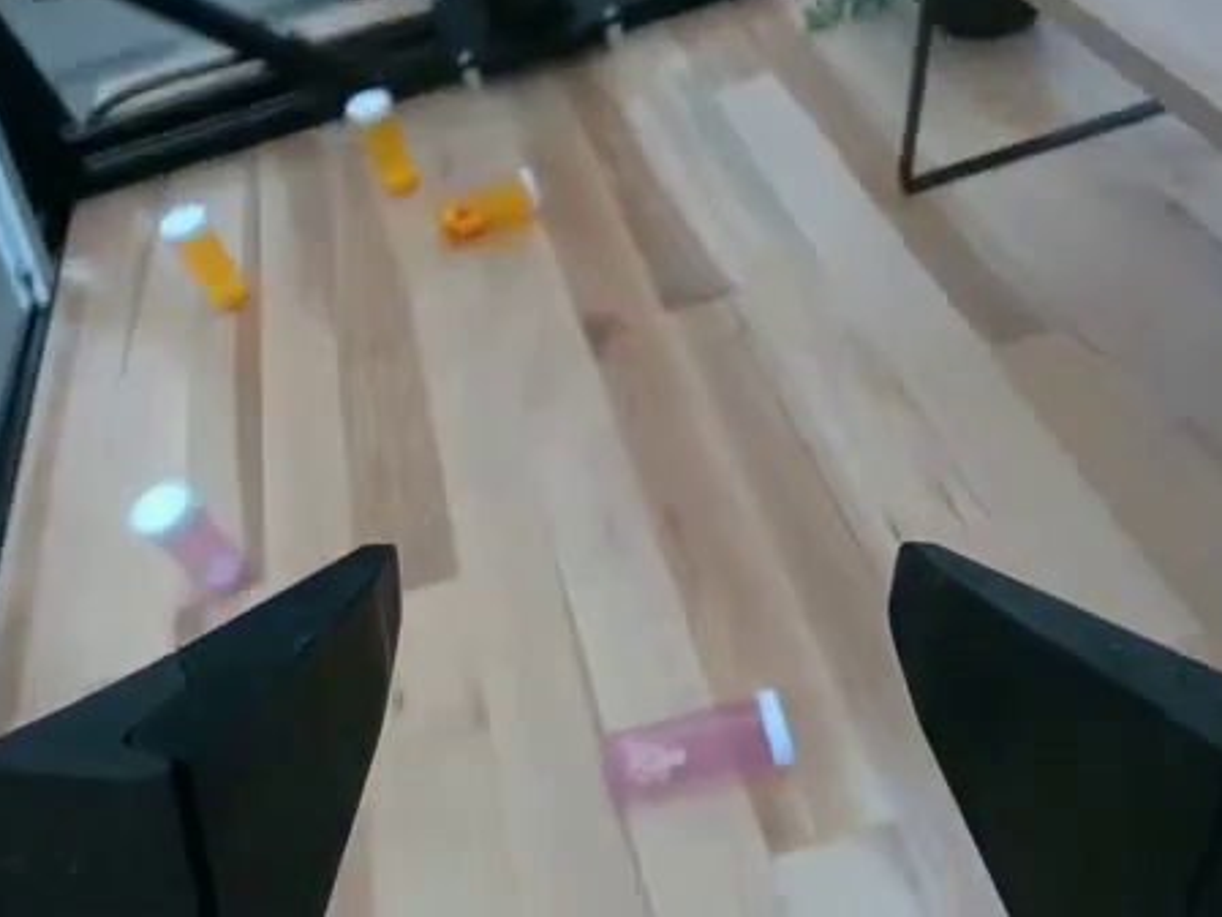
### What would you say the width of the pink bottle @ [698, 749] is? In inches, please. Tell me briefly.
The width of the pink bottle @ [698, 749] is 1.0 in.

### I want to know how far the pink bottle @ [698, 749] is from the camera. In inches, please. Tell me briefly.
From the viewpoint of this photo, the pink bottle @ [698, 749] is 12.4 in away.

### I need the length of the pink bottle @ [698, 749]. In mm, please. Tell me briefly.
Measured along its longest side, the pink bottle @ [698, 749] is about 71 mm.

